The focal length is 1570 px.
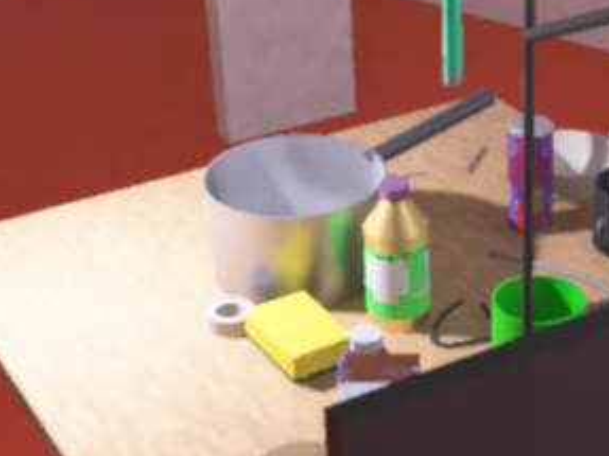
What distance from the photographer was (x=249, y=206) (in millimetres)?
1823

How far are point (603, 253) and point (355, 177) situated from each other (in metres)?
0.30

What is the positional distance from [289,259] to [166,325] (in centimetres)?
14.8

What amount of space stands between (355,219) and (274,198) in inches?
7.82

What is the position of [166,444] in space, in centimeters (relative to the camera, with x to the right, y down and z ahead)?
(-12.7, 20.1, 149.8)

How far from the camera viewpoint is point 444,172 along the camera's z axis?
1.95 metres

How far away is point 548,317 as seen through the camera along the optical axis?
1551 mm

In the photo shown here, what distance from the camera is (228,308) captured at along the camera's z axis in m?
1.68

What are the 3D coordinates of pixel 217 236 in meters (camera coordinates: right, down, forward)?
(-0.092, 0.009, 1.695)

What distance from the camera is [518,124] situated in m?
1.75

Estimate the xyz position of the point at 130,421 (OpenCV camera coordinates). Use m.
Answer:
(-0.164, 0.183, 1.535)

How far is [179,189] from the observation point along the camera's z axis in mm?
1954

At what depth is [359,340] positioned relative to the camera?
4.666ft

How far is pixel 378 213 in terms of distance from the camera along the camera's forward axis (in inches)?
62.85

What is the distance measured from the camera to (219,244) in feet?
5.57

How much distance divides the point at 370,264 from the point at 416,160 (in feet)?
1.31
